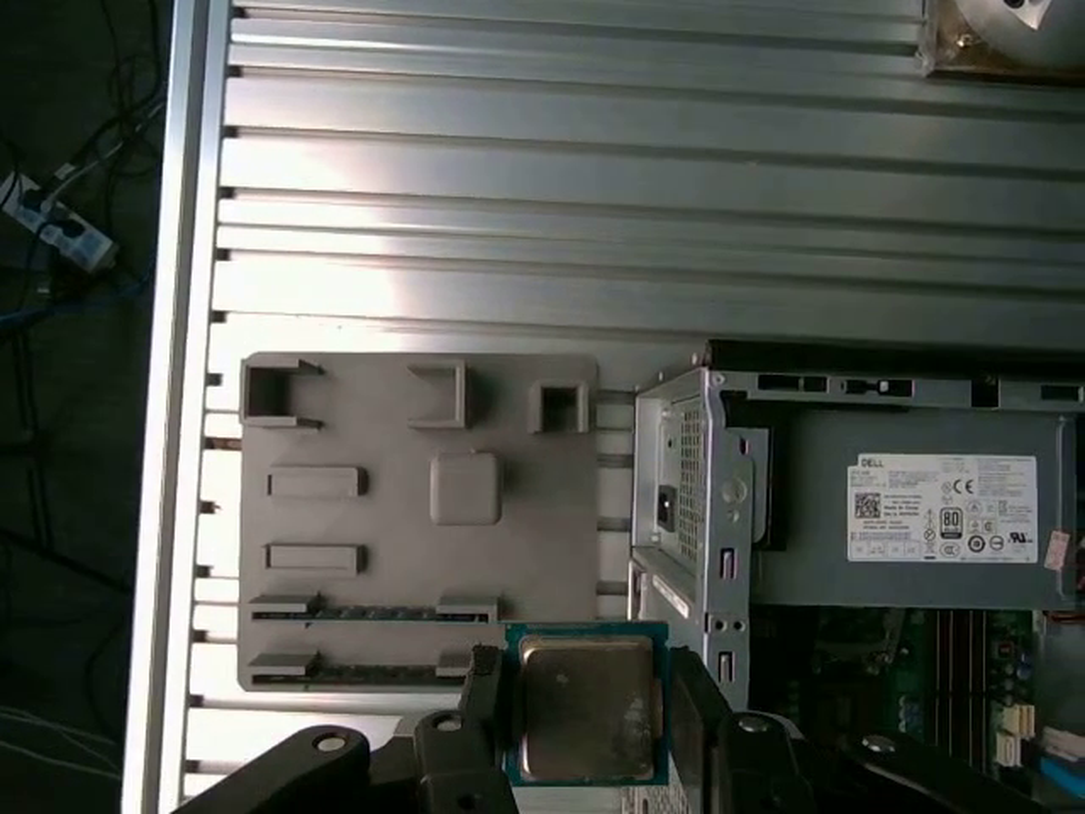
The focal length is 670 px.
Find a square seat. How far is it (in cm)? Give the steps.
Position in the image: (463, 489)
Edge pixels: (466, 455), (466, 524)
Span in pixels = 524 - 455 = 69 px
Actual span ≈ 2.8 cm
Distance from the camera = focal length · actual span / span in pixels = 670 · 2.8 / 69 = 27.2 cm
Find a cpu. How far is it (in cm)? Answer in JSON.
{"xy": [585, 706], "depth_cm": 14.9}
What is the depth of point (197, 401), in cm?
41.8
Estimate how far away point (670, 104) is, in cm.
43.4
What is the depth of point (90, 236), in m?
1.227
